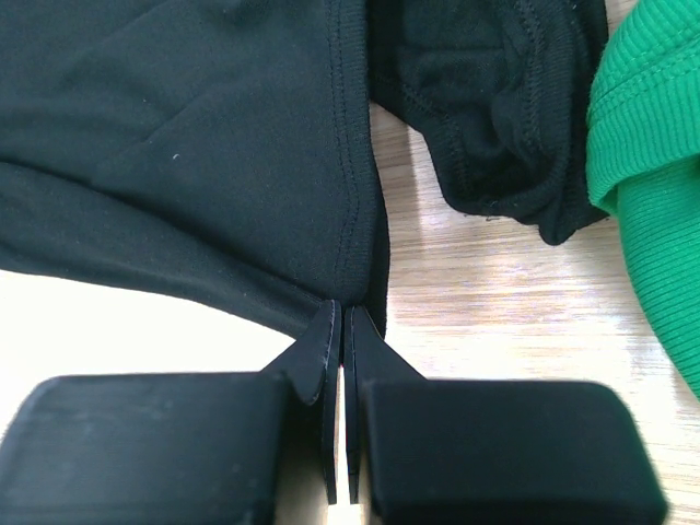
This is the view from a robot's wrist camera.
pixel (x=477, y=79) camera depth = 155 mm
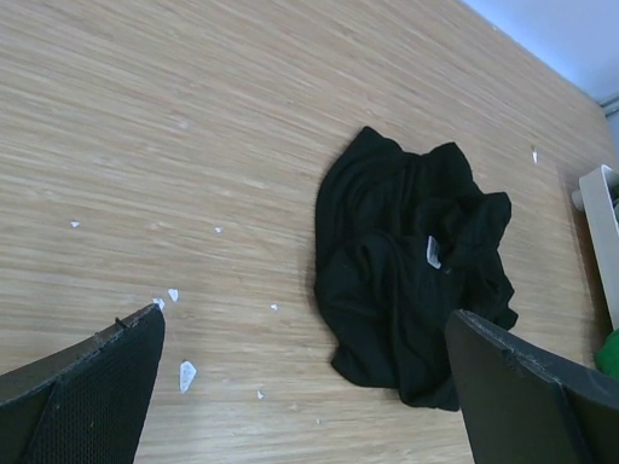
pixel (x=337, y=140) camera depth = 390 mm
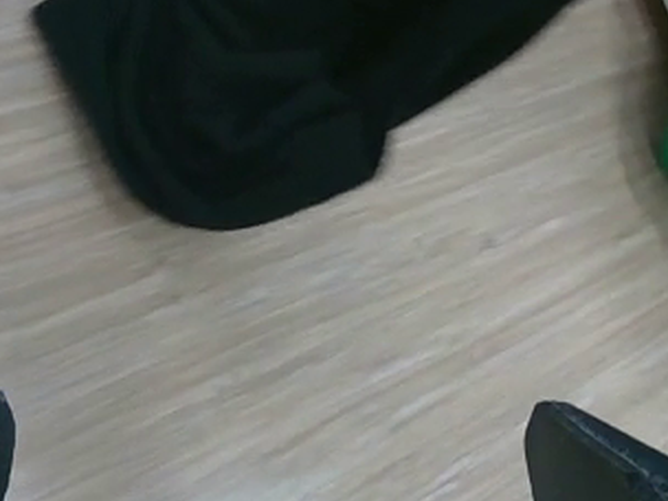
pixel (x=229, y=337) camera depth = 297 mm
